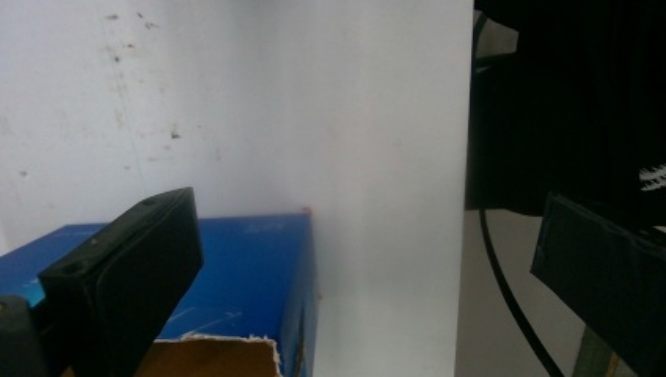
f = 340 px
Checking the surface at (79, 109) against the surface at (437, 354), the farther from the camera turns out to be the surface at (437, 354).
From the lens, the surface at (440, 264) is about 13 inches away.
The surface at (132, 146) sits 12 inches from the camera.
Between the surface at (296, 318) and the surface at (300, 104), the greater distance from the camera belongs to the surface at (300, 104).
